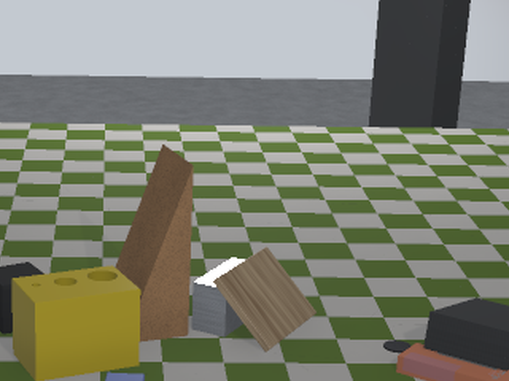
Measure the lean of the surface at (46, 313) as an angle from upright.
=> approximately 0°
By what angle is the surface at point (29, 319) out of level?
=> approximately 90°
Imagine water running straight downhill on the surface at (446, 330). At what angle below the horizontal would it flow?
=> approximately 80°
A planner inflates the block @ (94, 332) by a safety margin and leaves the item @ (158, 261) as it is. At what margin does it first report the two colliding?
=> approximately 0.4 centimeters
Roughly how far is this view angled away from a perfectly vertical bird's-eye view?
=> approximately 73°
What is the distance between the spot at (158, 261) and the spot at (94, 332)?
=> approximately 9.7 centimeters
